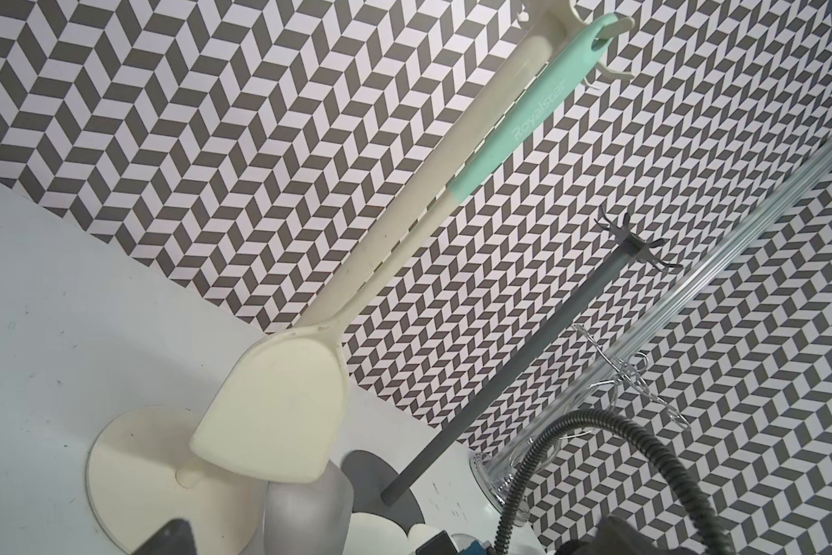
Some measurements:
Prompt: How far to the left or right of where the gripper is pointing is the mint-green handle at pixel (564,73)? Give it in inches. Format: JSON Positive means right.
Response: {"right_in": 4.0}

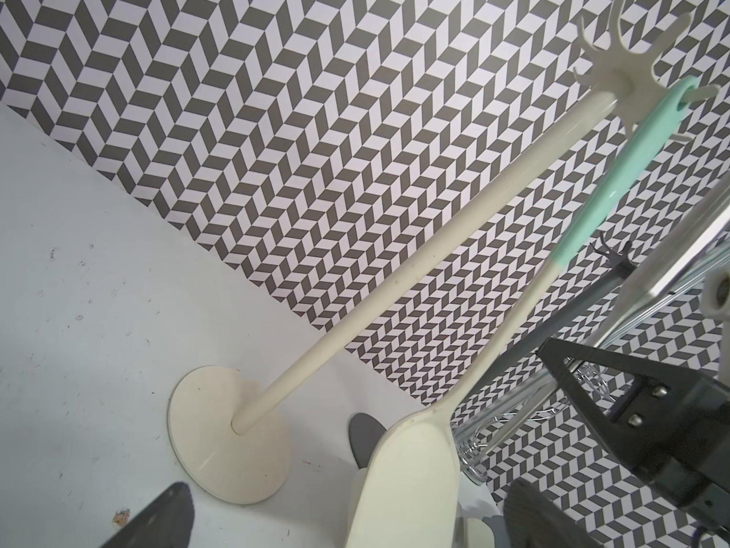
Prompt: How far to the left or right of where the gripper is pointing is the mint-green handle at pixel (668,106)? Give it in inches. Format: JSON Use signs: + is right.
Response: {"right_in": 6.8}

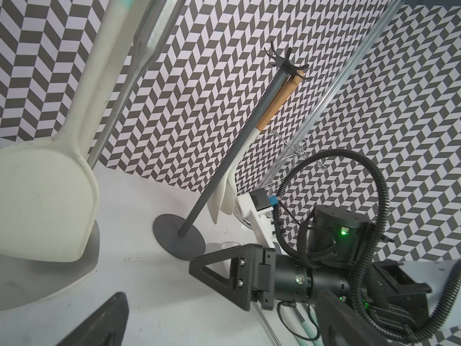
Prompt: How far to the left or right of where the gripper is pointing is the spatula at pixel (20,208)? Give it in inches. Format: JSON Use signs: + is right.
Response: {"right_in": -6.8}

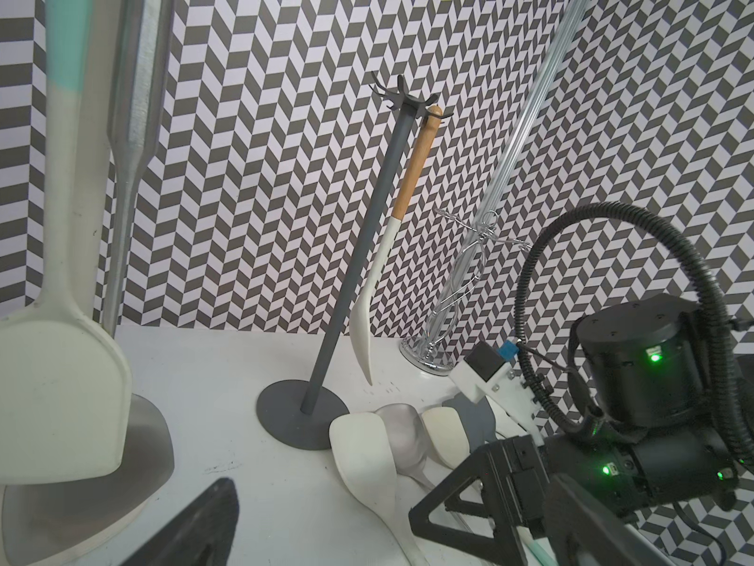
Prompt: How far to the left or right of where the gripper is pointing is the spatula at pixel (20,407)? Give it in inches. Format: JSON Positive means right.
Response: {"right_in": -8.3}

